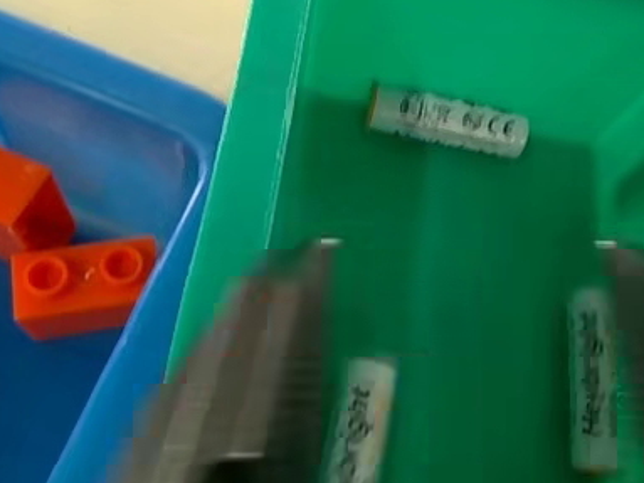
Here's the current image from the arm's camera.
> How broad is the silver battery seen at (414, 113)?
14 mm.
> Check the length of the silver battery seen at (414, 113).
52 mm.
